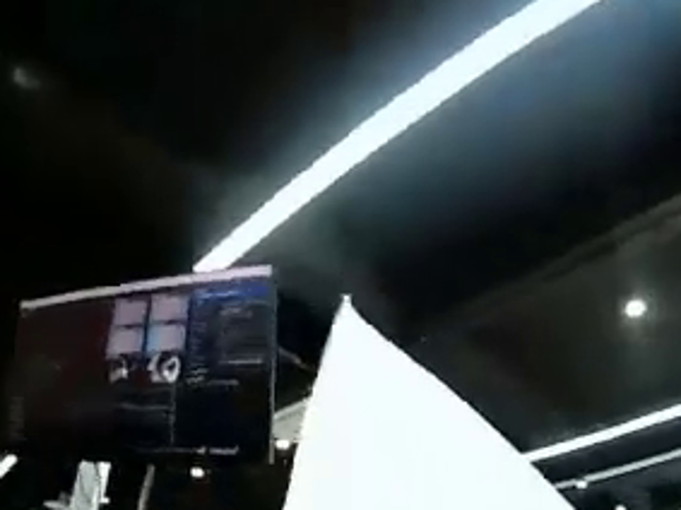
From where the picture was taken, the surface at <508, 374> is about 351 cm away.
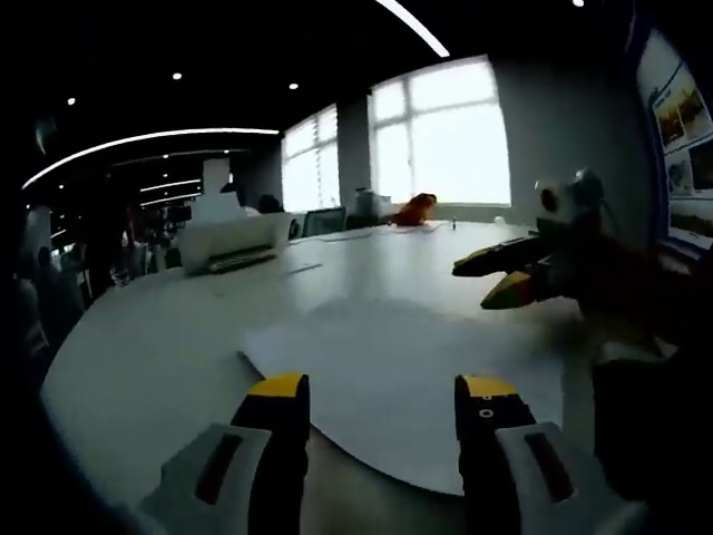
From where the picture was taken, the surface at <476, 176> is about 215 cm away.
